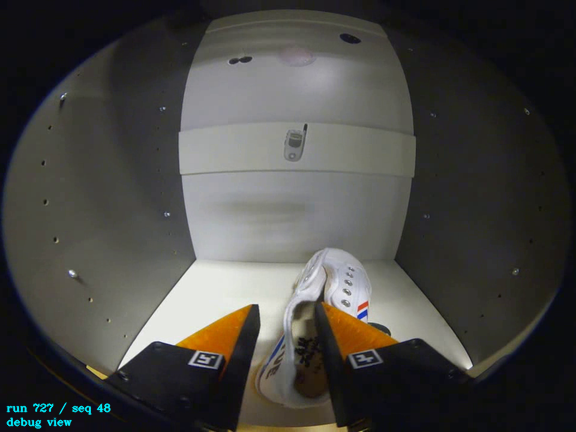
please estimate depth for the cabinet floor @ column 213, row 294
21.5 centimetres
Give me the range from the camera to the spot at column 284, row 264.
29.7 centimetres
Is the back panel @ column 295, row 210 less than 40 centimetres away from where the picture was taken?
Yep
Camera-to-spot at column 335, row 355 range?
6.9 centimetres
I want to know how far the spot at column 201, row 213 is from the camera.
27.6 centimetres
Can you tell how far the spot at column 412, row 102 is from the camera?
20.4 centimetres
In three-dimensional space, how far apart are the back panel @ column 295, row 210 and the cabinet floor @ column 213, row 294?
16.9 centimetres
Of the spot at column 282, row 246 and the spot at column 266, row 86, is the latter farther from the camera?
Nope
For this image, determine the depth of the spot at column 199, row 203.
27.0 centimetres
